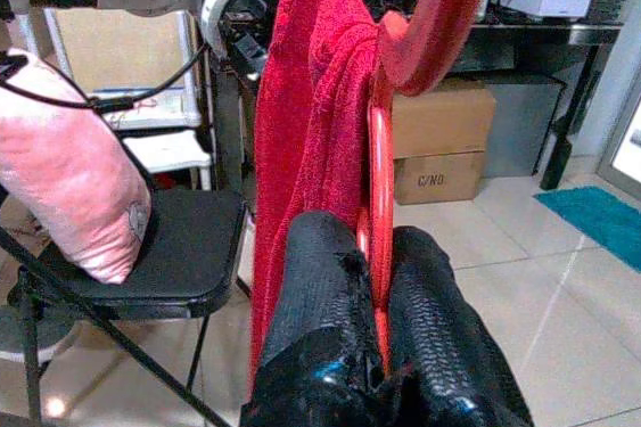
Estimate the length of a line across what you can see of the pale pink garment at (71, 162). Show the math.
Real size ~ 19.5 cm
Opposite edges: (26, 204), (108, 129)
Apparent size = sqrt((108 - 26)**2 + (204 - 129)**2) = 111 px
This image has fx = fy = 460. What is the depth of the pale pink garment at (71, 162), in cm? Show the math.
Depth = focal length * real size / apparent size = 460 * 19.5 / 111 = 80.8 cm
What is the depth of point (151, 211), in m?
1.008
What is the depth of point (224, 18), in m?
0.306
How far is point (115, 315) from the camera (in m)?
0.785
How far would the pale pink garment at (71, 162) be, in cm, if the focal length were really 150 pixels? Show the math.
Depth = focal length * real size / apparent size = 150 * 19.5 / 111 = 26.4 cm
